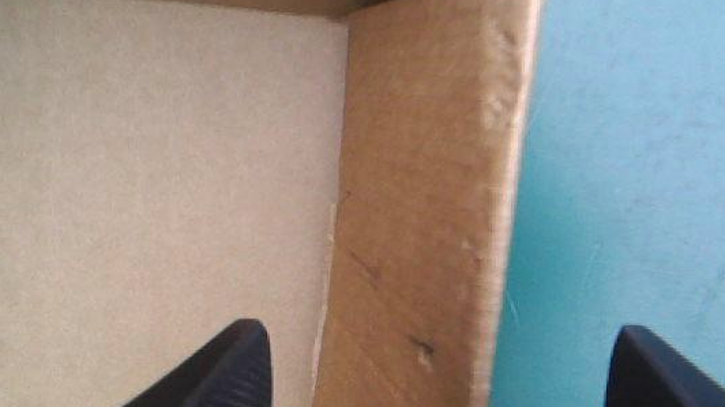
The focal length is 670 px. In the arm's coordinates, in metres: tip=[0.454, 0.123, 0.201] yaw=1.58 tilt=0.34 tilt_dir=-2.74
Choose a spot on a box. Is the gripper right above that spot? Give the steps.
Box: pixel (265, 94)
Going straight down, the gripper lands at: (478, 272)
Gap right in the image: about -0.075 m
Gap up in the image: about 0.060 m
Image right, in the arm's axes = (cos(yaw), sin(yaw)) = (cos(1.58), sin(1.58)) = (-0.009, 1.000)
Image up, in the arm's axes = (-sin(yaw), cos(yaw)) = (-1.000, -0.009)
Move = gap right * image right + gap up * image up = -0.075 * (-0.009, 1.000) + 0.060 * (-1.000, -0.009) = (-0.059, -0.076) m
New position = tip + move = (0.454, 0.123) + (-0.059, -0.076) = (0.395, 0.047) m
Distance to move = sqrt((-0.059)^2 + (-0.076)^2) = 0.096 m
Lined up (within 0.02 m)? 0.096 >= 0.02, so no
